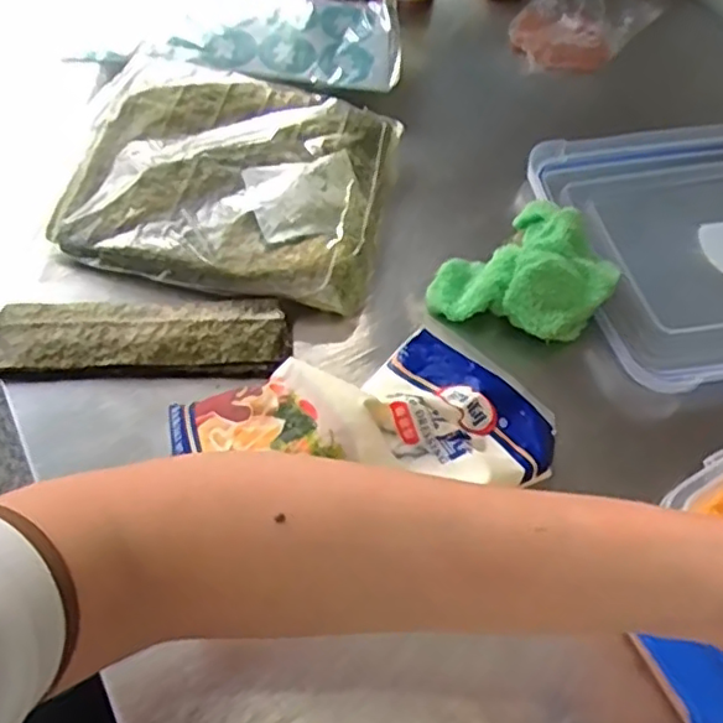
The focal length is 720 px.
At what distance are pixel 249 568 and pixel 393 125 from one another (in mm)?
448

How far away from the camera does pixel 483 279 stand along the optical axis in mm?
515

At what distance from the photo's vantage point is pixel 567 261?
0.503m

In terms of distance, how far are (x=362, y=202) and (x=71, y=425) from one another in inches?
10.38

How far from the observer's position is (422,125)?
0.680 meters

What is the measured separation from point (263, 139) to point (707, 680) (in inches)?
18.49

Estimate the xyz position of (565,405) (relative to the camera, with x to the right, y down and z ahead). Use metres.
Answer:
(0.141, 0.030, 0.496)

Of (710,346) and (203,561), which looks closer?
(203,561)

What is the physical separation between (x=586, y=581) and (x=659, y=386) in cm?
30.1

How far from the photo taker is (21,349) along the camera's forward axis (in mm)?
483

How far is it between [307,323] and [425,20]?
1.525ft

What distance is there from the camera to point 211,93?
58.9 cm

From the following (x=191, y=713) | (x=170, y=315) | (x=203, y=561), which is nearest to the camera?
(x=203, y=561)

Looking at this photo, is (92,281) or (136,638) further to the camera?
(92,281)

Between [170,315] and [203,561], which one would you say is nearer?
[203,561]

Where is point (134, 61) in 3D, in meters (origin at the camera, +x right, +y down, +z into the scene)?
(-0.193, -0.255, 0.607)

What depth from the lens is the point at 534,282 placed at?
498mm

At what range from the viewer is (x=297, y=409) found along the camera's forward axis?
16.01 inches

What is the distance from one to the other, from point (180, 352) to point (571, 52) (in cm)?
51.7

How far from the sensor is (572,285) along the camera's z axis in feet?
1.639

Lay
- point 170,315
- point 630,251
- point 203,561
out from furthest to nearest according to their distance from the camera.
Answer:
point 630,251 > point 170,315 > point 203,561

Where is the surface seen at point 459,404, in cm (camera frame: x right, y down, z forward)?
(6.2, 2.7, 45.4)

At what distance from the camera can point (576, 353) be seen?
1.758ft
